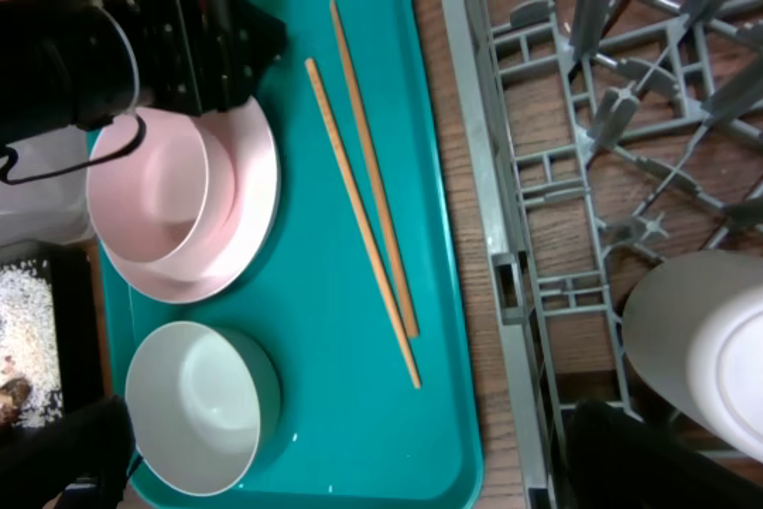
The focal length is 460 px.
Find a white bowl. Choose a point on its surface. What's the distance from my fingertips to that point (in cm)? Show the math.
Where the fingertips would meet: at (346, 421), depth ≈ 9.5 cm
White bowl: at (202, 386), depth ≈ 36.7 cm
Ahead = object depth − fingertip depth = 36.7 − 9.5 = 27.2 cm
Right of the fingertips ≈ -11.6 cm
Down from the fingertips ≈ 7.3 cm
Distance = √(ahead² + right² + down²) = √(27.2² + (-11.6)² + 7.3²) = 30.5 cm
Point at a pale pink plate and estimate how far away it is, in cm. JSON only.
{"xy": [240, 127], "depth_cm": 33.4}
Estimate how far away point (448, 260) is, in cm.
28.0
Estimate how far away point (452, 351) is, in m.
0.292
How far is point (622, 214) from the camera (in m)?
0.257
